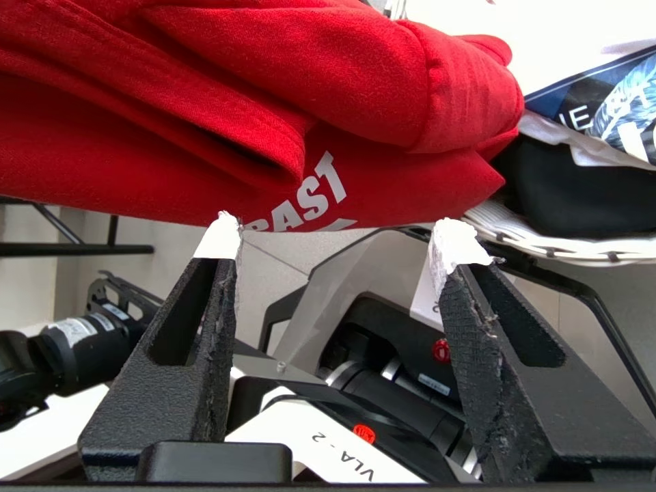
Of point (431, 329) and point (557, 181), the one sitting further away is point (431, 329).
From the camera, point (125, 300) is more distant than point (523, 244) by 13.6 cm.
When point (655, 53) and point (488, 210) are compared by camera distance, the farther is point (488, 210).
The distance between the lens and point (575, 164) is 38.7 cm.
